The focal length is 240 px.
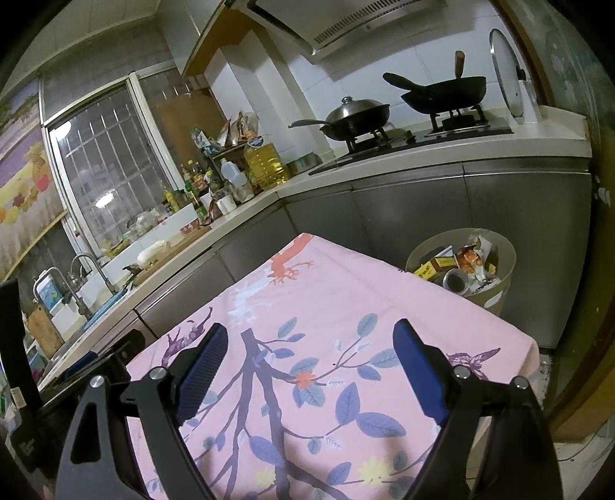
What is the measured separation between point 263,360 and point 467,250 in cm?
39.2

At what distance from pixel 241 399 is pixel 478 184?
2.161 ft

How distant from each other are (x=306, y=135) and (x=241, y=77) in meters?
0.57

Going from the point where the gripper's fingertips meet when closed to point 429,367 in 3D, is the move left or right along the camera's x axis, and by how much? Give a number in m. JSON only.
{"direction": "right", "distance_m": 0.045}

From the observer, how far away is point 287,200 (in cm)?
100.0

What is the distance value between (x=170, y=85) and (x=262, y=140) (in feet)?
3.74

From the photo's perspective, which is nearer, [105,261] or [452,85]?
[452,85]

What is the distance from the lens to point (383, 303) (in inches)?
12.81

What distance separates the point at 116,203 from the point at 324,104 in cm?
139.5

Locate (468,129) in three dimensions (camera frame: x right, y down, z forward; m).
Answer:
(0.447, -0.375, 0.472)

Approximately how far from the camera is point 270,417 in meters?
0.24

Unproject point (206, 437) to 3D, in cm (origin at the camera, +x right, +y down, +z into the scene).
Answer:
(-14.3, 24.1, 23.9)

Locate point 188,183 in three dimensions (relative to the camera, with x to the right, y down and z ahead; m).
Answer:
(-0.733, -0.489, 1.250)

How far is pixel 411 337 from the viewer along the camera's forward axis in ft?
0.32

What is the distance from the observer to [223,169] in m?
1.19

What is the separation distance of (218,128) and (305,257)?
4.346 feet

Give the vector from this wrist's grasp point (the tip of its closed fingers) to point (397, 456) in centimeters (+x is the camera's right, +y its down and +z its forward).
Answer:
(8.1, 14.2, 2.5)

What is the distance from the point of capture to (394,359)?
0.25m

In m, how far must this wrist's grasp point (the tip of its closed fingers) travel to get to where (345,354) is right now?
0.18

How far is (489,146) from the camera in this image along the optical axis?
0.36 meters

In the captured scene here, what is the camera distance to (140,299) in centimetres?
65.3

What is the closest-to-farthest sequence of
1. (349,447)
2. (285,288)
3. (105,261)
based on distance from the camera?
1. (349,447)
2. (285,288)
3. (105,261)

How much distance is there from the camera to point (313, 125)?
1203 millimetres

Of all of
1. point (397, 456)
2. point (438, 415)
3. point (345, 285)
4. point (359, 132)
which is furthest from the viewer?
point (359, 132)

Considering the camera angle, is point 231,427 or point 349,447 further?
point 231,427

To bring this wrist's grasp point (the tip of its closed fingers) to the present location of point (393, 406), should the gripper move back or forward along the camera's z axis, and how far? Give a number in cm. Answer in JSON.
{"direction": "forward", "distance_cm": 7.2}

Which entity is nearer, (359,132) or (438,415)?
(438,415)
